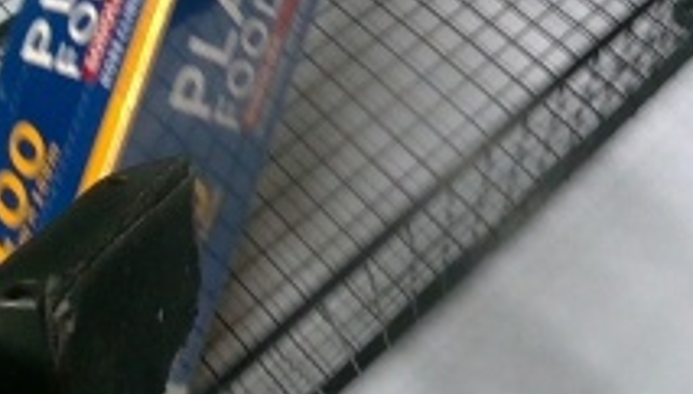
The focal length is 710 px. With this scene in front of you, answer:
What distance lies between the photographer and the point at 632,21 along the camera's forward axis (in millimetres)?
175

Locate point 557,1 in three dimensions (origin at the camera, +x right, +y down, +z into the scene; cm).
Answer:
(8.9, -8.2, 28.7)

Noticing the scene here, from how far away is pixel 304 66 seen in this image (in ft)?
0.937

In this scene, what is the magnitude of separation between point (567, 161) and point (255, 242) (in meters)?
0.120

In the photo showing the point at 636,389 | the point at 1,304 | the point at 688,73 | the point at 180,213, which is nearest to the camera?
the point at 1,304

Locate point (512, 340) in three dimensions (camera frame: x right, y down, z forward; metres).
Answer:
(0.057, 0.049, 0.241)

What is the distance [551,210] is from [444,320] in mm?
57

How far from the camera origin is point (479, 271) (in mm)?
250

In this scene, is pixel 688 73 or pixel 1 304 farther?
pixel 688 73

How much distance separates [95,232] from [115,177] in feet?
0.050

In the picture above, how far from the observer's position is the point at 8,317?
0.065 metres

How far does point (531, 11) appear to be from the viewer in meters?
0.286

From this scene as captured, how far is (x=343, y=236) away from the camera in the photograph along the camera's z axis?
0.849 ft

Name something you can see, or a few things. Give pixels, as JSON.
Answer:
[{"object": "wire basket", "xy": [561, 21]}]

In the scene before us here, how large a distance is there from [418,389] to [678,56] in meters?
0.166

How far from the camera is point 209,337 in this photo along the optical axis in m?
0.251

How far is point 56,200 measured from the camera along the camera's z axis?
168mm

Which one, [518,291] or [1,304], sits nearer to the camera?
[1,304]
